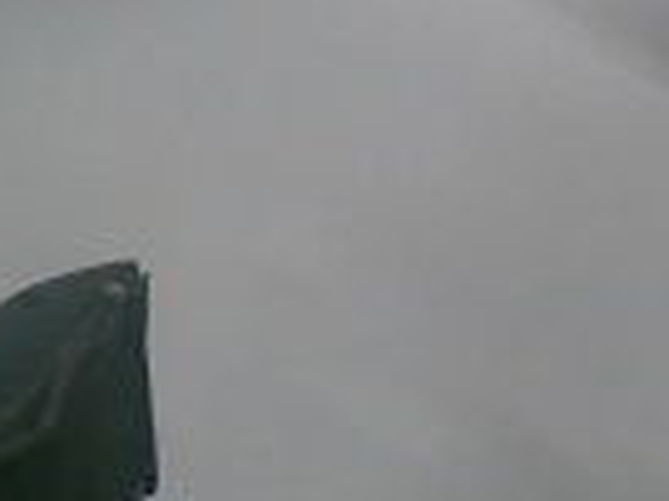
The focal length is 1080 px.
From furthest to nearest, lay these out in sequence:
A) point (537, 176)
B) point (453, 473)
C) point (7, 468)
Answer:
1. point (537, 176)
2. point (453, 473)
3. point (7, 468)

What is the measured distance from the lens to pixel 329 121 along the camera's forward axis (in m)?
0.181

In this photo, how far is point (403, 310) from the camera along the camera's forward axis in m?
0.156

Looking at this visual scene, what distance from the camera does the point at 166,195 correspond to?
17.7 centimetres

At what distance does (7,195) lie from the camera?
7.17 inches

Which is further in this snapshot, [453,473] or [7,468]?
[453,473]

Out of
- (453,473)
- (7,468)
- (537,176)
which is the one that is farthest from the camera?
(537,176)

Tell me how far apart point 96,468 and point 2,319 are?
14mm

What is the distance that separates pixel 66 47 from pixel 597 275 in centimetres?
10.7

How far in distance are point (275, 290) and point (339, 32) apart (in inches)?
2.19

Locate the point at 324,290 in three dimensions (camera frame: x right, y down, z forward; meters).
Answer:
(-0.001, 0.006, 0.160)

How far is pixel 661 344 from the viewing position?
14.6 cm

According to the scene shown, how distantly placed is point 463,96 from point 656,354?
5.7cm

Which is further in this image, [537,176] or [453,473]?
[537,176]

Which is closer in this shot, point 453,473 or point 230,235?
point 453,473

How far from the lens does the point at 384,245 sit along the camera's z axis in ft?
0.537

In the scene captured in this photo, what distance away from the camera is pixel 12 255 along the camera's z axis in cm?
17.4

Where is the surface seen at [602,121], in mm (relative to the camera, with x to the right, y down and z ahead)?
(44, -21, 171)

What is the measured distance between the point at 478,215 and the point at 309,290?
2.8 cm

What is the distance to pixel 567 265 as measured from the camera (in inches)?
6.14

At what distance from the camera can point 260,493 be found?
143 mm

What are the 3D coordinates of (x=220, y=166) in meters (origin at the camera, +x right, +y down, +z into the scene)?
(-0.018, -0.014, 0.179)

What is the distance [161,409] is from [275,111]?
0.057 meters
